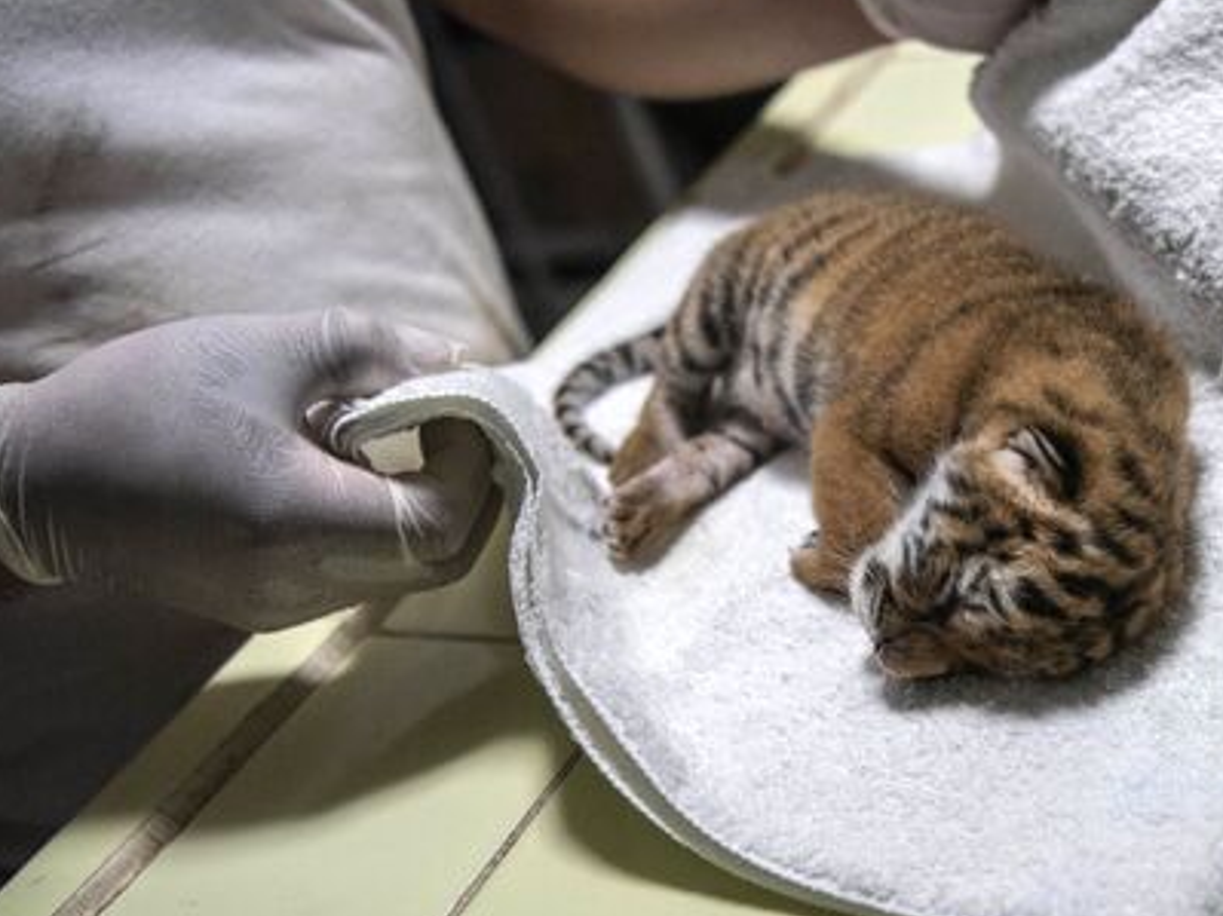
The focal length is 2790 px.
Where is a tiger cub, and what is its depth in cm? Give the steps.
Location: (918, 433)
Endpoints: (599, 353), (1181, 537)
Size in pixels = sqrt((1181 - 599)^2 + (537 - 353)^2) = 610 px
Actual size ≈ 21.7 cm
Distance from the camera = focal length * actual size / size in pixels = 2790 * 21.7 / 610 = 99.3 cm
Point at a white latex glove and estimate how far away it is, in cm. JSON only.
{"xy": [219, 470], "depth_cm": 95.7}
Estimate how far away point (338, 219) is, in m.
1.165
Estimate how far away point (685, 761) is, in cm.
91.8
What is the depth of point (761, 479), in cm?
108.4
